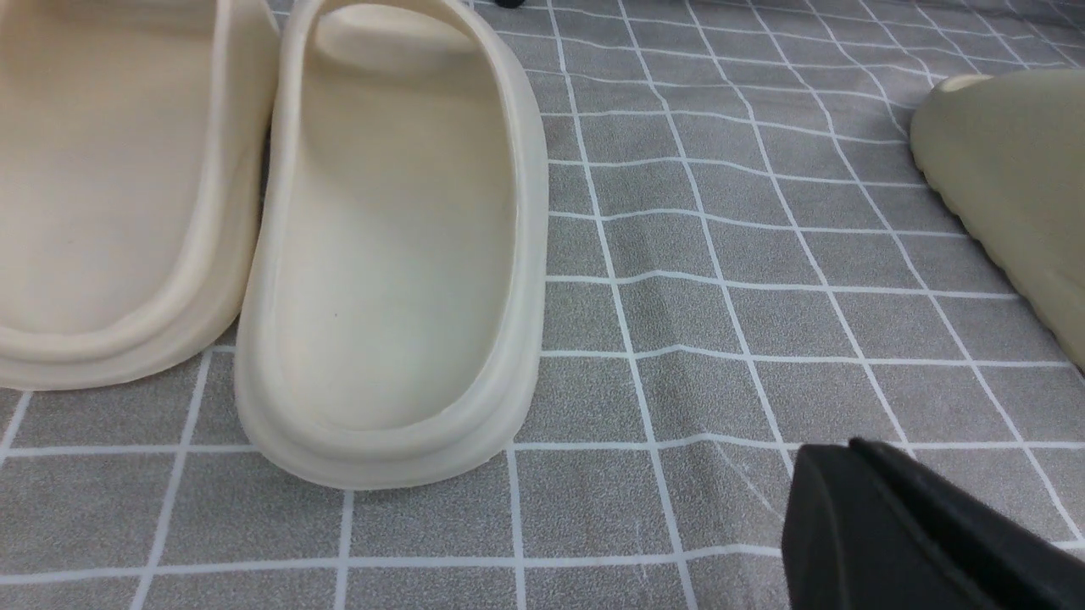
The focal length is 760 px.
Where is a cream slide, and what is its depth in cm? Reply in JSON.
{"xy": [399, 253], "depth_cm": 26.9}
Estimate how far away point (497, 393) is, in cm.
21.9
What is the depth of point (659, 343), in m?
0.285
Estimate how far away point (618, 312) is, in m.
0.293
